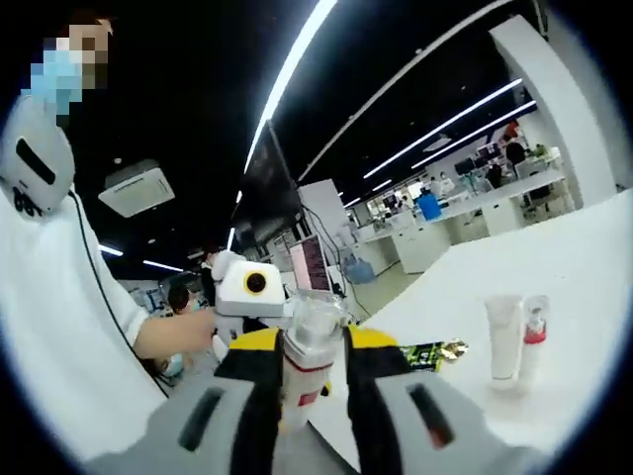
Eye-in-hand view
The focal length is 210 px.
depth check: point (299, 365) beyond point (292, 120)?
no
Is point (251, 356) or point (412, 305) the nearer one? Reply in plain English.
Should be point (251, 356).
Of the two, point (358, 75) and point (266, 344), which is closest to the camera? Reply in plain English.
It looks like point (266, 344) is nearer.
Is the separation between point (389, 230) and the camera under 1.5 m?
no
